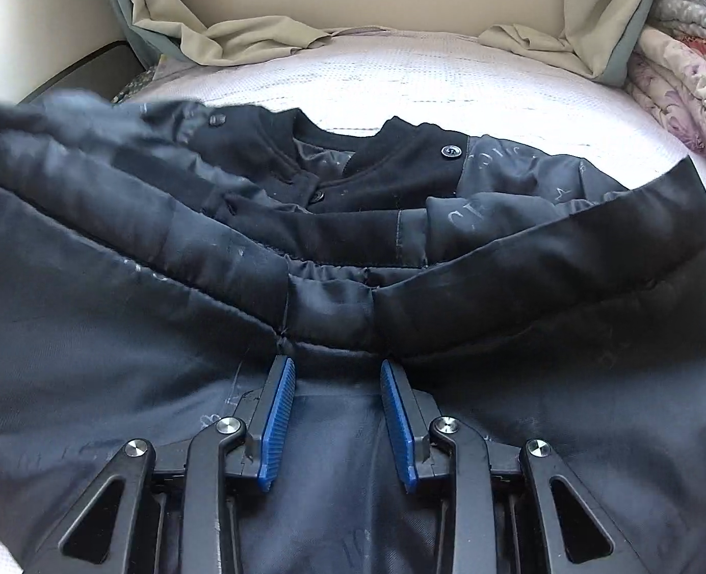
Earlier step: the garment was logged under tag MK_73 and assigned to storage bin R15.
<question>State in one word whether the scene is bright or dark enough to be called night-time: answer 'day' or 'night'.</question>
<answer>Day</answer>
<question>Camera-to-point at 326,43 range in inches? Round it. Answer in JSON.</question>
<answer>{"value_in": 21}</answer>
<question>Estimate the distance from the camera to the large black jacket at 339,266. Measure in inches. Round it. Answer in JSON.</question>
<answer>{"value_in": 6}</answer>
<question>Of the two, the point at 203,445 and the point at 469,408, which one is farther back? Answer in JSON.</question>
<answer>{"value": "point at 469,408"}</answer>
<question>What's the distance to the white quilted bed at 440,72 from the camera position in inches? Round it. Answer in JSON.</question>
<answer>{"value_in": 14}</answer>
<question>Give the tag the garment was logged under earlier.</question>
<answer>Tag MK_73</answer>
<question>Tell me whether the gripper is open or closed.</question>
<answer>The gripper is open.</answer>
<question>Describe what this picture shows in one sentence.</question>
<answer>A two-fingered gripper with blue pads is positioned over a dark garment with buttons, spread out on a white bedspread.</answer>
